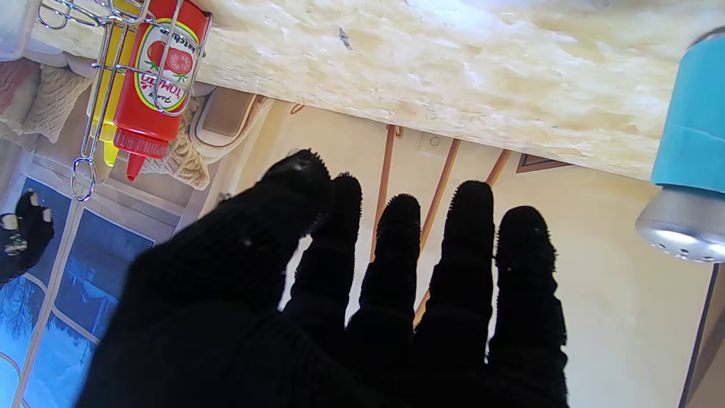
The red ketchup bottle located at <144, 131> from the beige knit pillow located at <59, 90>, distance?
approximately 32.5 inches

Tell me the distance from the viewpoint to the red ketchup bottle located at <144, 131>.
approximately 10.2 inches

